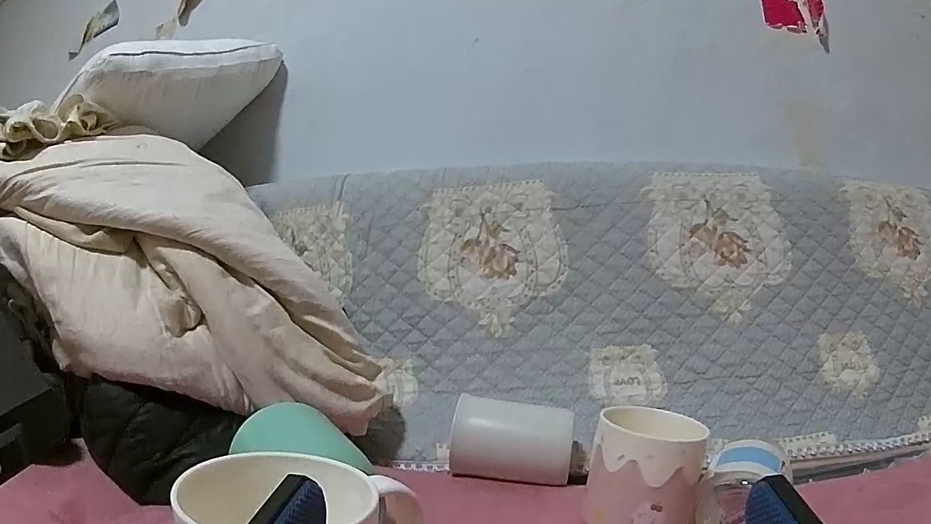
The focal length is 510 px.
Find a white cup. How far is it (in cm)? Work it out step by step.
Location: (498, 439)
Opposite edges: (451, 433), (572, 447)
Apparent span = sqrt((572 - 451)**2 + (447 - 433)**2) = 122 px
True span ~ 10.7 cm
Distance from the camera = focal length * true span / apparent span = 510 * 10.7 / 122 = 44.7 cm
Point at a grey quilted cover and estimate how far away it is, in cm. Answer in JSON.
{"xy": [813, 313], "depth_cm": 55.7}
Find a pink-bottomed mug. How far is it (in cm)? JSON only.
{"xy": [649, 453], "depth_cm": 31.3}
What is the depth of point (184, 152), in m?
0.455
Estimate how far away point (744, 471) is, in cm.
33.6
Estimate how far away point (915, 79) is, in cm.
60.9
